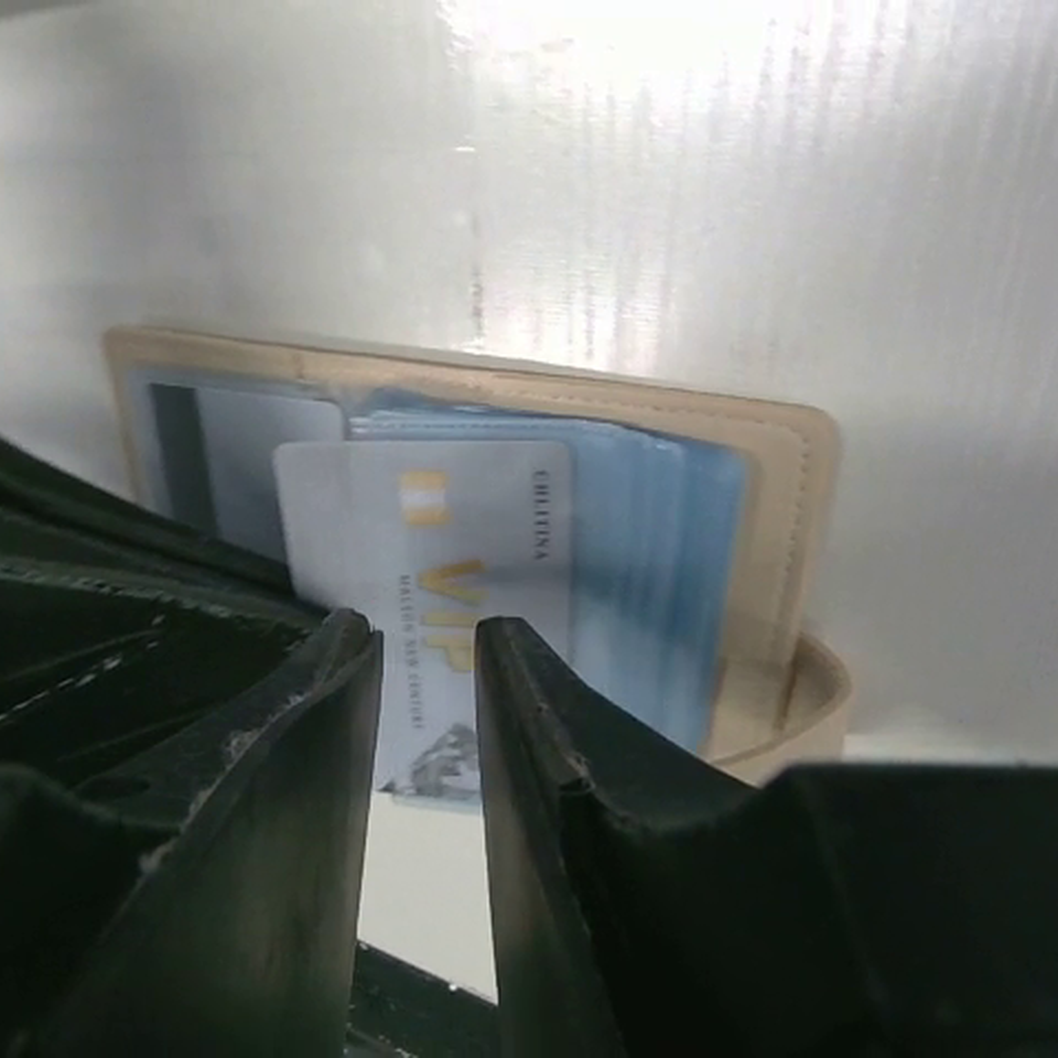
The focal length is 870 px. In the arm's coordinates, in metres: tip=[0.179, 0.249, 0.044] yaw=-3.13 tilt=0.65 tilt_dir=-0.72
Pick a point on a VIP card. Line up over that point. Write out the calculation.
VIP card: at (446, 552)
Spot straight below the gripper: (488, 571)
Offset right in the picture: about -0.009 m
Offset up in the picture: about 0.003 m
Picture right, in the arm's axes = (cos(yaw), sin(yaw)) = (cos(-3.13), sin(-3.13)) = (-1.000, -0.012)
Picture up, in the arm's axes = (-sin(yaw), cos(yaw)) = (0.012, -1.000)
Move = offset right * picture right + offset up * picture up = -0.009 * (-1.000, -0.012) + 0.003 * (0.012, -1.000) = (0.009, -0.003) m
Goal = tip + move = (0.179, 0.249) + (0.009, -0.003) = (0.188, 0.246) m
Length of the move = sqrt(0.009^2 + (-0.003)^2) = 0.009 m
Lined up before moving (within 0.02 m)? 0.009 < 0.02, so yes
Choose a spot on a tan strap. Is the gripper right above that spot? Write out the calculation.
Tan strap: at (814, 697)
Spot straight below the gripper: (488, 571)
Offset right in the picture: about 0.061 m
Offset up in the picture: about -0.012 m
Picture right, in the arm's axes = (cos(yaw), sin(yaw)) = (cos(-3.13), sin(-3.13)) = (-1.000, -0.012)
Picture up, in the arm's axes = (-sin(yaw), cos(yaw)) = (0.012, -1.000)
Move = offset right * picture right + offset up * picture up = 0.061 * (-1.000, -0.012) + (-0.012) * (0.012, -1.000) = (-0.061, 0.011) m
Goal = tip + move = (0.179, 0.249) + (-0.061, 0.011) = (0.118, 0.260) m
Length of the move = sqrt((-0.061)^2 + 0.011^2) = 0.062 m
Lined up (within 0.02 m)? 0.062 >= 0.02, so no
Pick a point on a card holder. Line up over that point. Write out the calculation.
Card holder: at (794, 474)
Spot straight below the gripper: (488, 571)
Offset right in the picture: about 0.050 m
Offset up in the picture: about 0.028 m
Picture right, in the arm's axes = (cos(yaw), sin(yaw)) = (cos(-3.13), sin(-3.13)) = (-1.000, -0.012)
Picture up, in the arm's axes = (-sin(yaw), cos(yaw)) = (0.012, -1.000)
Move = offset right * picture right + offset up * picture up = 0.050 * (-1.000, -0.012) + 0.028 * (0.012, -1.000) = (-0.050, -0.029) m
Goal = tip + move = (0.179, 0.249) + (-0.050, -0.029) = (0.129, 0.220) m
Length of the move = sqrt((-0.050)^2 + (-0.029)^2) = 0.058 m
Lined up before moving (within 0.02 m)? 0.058 >= 0.02, so no
